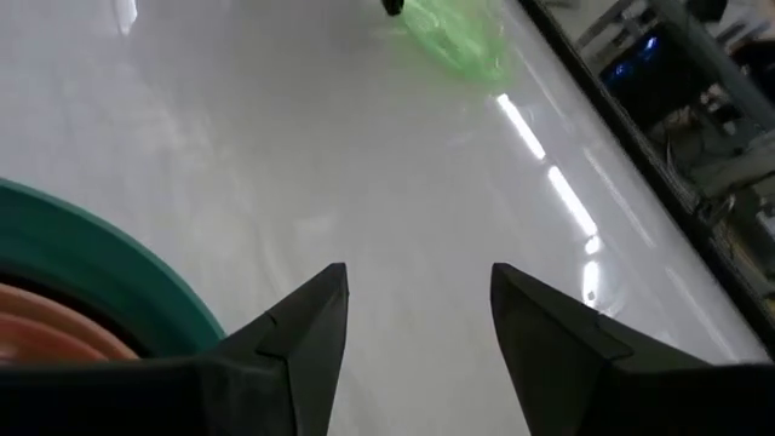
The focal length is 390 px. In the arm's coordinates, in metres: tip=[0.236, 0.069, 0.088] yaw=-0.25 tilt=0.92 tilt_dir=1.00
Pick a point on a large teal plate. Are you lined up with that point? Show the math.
Large teal plate: pixel (109, 273)
Spot straight below the gripper: (323, 348)
Gap right in the image ≈ -0.094 m
Gap up in the image ≈ 0.016 m
Image right, in the arm's axes = (cos(yaw), sin(yaw)) = (cos(-0.25), sin(-0.25)) = (0.969, -0.247)
Image up, in the arm's axes = (-sin(yaw), cos(yaw)) = (0.247, 0.969)
Move = gap right * image right + gap up * image up = -0.094 * (0.969, -0.247) + 0.016 * (0.247, 0.969) = (-0.087, 0.039) m
Target = tip + move = (0.236, 0.069) + (-0.087, 0.039) = (0.149, 0.108) m
Distance to move = sqrt((-0.087)^2 + 0.039^2) = 0.095 m
Lined up (within 0.02 m)? 0.095 >= 0.02, so no
